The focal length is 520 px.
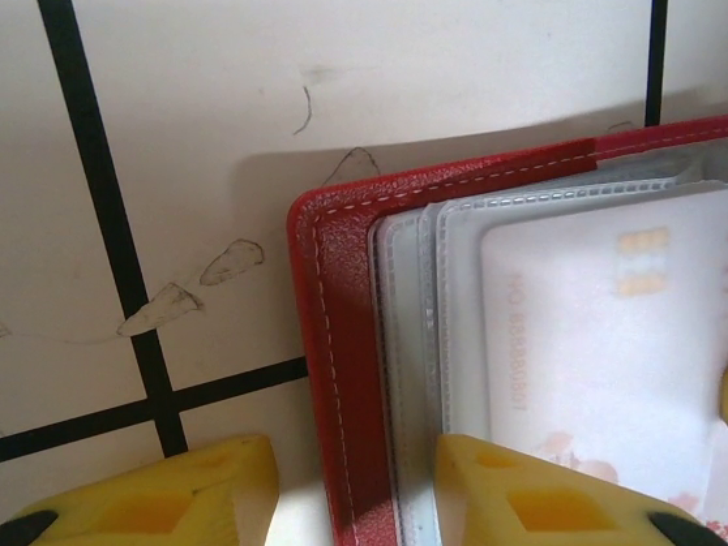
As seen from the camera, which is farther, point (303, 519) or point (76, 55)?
point (303, 519)

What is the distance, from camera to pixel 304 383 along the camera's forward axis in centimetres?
9.0

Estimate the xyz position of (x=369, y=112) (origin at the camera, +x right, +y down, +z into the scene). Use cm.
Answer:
(0.1, -2.5, 8.1)

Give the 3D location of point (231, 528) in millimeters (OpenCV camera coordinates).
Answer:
(-18, 35, 70)

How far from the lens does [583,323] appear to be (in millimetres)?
89

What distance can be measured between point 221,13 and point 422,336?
5.7cm

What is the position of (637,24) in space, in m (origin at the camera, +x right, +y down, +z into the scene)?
(0.050, -0.045, 0.095)

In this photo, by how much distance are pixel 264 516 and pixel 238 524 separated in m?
0.02

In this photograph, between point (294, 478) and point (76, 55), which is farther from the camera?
point (294, 478)

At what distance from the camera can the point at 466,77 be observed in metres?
0.09

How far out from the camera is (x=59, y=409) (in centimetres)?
7.6

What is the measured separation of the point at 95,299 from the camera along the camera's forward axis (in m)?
0.07

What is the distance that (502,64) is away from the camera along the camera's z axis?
0.09 metres

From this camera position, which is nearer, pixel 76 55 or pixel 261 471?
pixel 76 55

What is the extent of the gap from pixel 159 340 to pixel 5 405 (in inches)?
0.92

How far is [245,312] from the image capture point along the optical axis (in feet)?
0.27

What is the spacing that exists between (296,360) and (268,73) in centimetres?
4.6

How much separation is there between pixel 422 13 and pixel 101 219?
0.06m

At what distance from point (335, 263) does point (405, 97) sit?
2.9 centimetres

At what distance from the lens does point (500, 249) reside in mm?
82

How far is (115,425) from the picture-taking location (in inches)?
3.13
